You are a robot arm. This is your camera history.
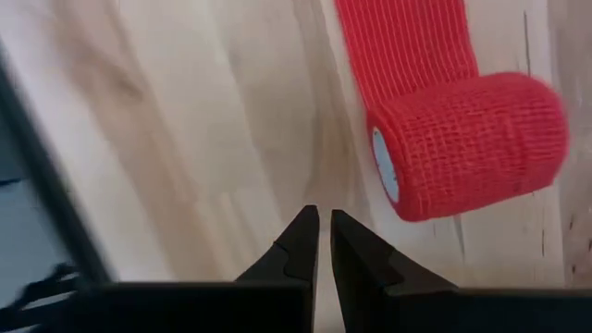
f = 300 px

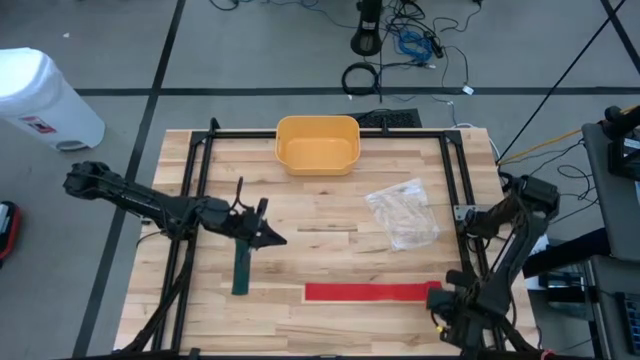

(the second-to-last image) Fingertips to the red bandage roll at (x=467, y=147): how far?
5.2 centimetres.

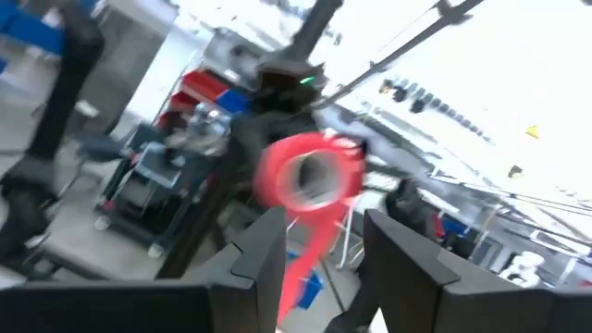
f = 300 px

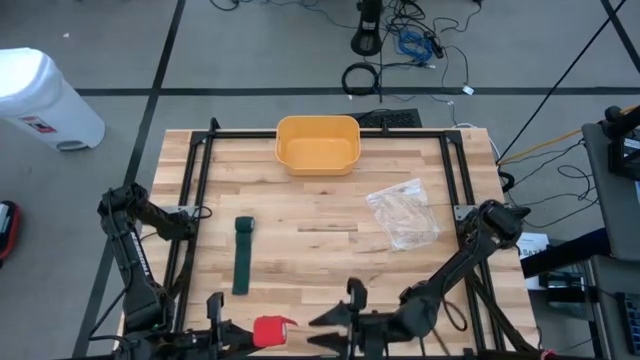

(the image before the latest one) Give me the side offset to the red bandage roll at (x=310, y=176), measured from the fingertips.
0.4 centimetres to the left.

